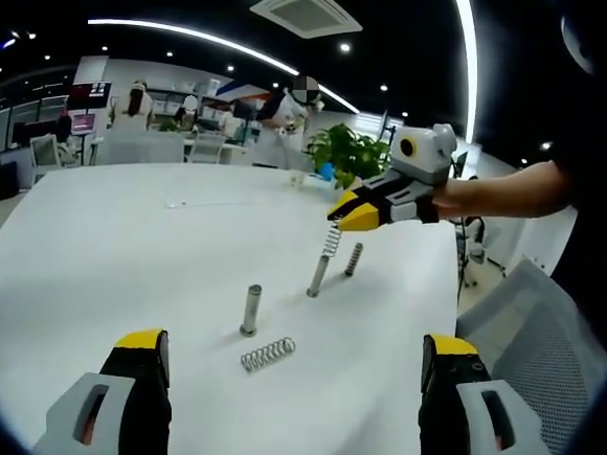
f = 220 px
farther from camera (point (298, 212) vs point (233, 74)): point (233, 74)
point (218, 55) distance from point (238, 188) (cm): 498.0
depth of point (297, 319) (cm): 23.6
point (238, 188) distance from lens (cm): 73.2
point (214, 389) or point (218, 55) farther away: point (218, 55)
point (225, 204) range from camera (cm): 54.0
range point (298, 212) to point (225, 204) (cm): 20.7
